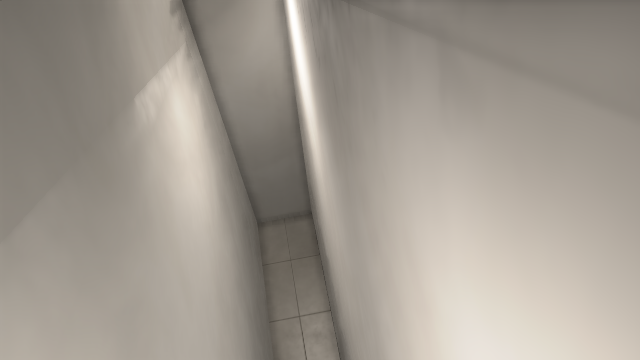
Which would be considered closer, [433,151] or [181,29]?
[433,151]

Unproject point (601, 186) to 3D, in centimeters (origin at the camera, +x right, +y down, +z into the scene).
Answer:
(6.0, 0.1, 10.2)

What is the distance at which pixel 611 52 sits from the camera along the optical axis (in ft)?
0.30

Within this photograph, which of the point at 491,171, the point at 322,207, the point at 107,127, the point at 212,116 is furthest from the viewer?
the point at 212,116

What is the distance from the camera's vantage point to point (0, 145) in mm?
404

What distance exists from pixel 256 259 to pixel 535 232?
85.58 inches

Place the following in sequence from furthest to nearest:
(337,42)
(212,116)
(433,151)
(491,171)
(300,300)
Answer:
(300,300) > (212,116) > (337,42) > (433,151) > (491,171)

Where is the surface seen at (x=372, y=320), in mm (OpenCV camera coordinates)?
(64, 170, 586)

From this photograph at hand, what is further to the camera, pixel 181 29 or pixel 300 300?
pixel 300 300

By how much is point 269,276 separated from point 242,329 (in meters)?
0.96

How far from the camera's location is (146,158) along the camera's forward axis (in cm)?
80.8

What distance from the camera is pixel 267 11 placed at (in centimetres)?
153.6

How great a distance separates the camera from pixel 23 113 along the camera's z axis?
1.473ft

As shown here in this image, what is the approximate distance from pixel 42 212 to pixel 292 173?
6.058 ft

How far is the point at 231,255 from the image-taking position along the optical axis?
60.22 inches

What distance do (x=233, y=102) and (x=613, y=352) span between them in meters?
1.81

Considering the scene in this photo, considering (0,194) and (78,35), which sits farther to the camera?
(78,35)

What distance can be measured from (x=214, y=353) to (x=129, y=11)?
28.08 inches

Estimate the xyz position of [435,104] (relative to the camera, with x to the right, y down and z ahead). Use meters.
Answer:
(0.048, -0.032, 0.202)

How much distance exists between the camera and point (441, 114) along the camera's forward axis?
0.20m

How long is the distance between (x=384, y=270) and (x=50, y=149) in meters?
0.35

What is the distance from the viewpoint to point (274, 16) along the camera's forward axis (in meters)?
1.56

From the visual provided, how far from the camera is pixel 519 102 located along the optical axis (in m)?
0.13
